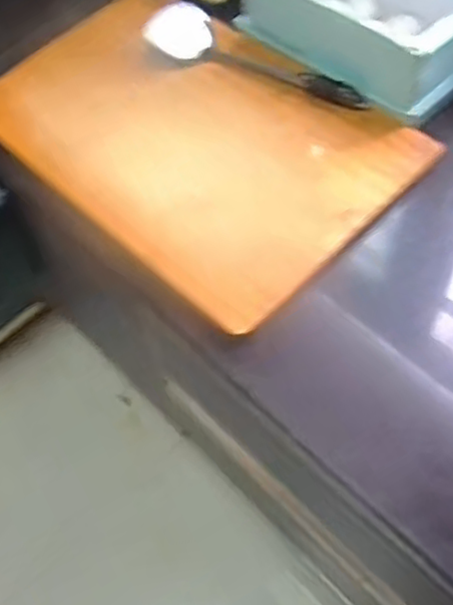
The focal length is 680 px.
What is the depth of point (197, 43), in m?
0.892
